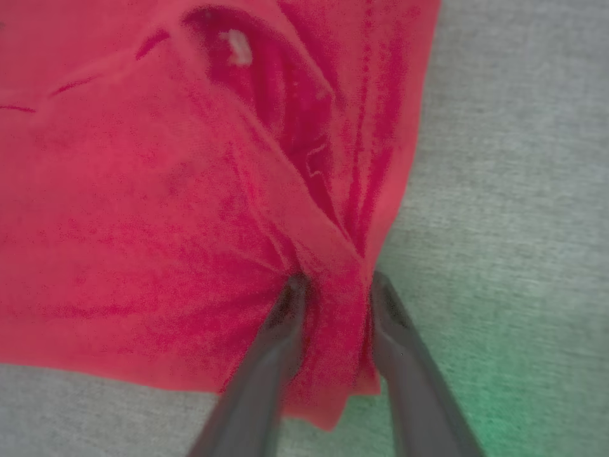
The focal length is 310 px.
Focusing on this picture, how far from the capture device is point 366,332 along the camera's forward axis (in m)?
0.085

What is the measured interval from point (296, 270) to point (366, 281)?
0.066 ft

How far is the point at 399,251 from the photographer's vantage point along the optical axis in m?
0.090

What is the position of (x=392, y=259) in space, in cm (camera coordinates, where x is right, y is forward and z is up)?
(2.6, 9.1, -0.9)

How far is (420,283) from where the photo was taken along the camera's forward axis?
3.51 inches

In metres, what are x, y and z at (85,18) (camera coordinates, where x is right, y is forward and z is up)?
(-0.072, 0.105, 0.069)

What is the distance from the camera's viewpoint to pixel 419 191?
0.295 ft

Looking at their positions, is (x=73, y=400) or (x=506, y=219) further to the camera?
(x=73, y=400)

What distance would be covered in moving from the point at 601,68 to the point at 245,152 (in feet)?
0.352

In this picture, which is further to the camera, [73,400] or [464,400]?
[73,400]

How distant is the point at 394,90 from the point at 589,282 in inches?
3.03

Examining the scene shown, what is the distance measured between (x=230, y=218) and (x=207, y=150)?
21mm

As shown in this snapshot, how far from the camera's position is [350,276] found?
85mm

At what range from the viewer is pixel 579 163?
0.269 feet

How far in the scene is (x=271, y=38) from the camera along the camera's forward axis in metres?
0.086

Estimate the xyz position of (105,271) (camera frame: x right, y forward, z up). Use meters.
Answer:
(-0.063, 0.103, -0.014)

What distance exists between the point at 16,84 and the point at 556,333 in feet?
0.616

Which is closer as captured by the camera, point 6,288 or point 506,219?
point 506,219

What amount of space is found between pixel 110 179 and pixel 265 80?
0.056 metres

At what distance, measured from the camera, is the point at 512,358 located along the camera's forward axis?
0.084 metres

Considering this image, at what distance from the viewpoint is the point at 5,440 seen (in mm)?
122
